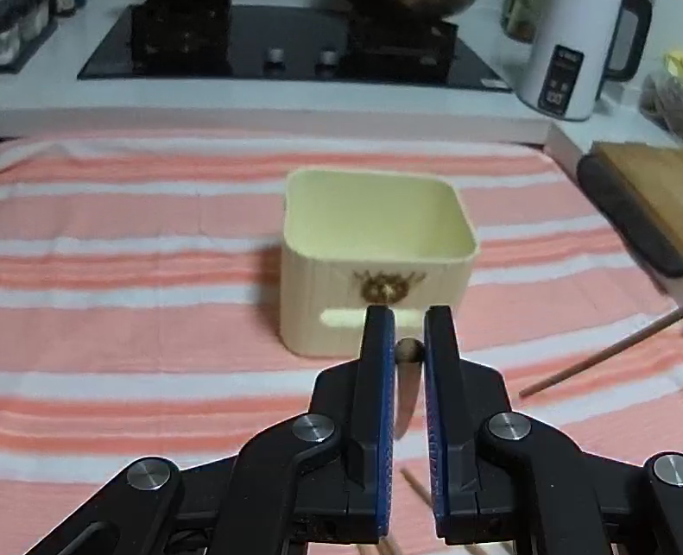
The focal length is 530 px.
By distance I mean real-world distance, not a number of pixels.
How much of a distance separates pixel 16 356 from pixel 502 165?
0.701 metres

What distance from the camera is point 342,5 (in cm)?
113.7

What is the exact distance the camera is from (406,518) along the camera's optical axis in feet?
1.244

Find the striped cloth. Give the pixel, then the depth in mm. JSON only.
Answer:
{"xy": [81, 306], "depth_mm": 490}

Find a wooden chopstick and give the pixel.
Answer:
(402, 397)

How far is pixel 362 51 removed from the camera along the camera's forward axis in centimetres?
92.8

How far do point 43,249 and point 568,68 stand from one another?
0.801 metres

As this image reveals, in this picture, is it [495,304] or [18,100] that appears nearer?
[495,304]

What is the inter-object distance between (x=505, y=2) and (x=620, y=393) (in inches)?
44.39

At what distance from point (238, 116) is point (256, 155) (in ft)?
0.225

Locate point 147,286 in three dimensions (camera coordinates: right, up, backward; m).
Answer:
(-0.199, -0.014, -0.524)

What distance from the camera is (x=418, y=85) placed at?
0.843m

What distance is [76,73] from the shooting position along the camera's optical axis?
74.9cm

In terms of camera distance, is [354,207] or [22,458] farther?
[354,207]

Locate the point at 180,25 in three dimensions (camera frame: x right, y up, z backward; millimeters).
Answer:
(-304, 440, -856)

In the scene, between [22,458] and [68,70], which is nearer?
[22,458]

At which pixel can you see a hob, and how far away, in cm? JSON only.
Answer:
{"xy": [288, 56], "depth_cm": 87.5}

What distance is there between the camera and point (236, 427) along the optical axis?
1.391ft

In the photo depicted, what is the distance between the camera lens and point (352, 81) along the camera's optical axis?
82.0 cm

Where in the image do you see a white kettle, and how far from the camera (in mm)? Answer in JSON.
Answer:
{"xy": [582, 56], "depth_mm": 738}

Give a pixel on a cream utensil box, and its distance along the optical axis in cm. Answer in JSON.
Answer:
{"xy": [379, 237], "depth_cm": 54.7}

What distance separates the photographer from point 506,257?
0.618 metres
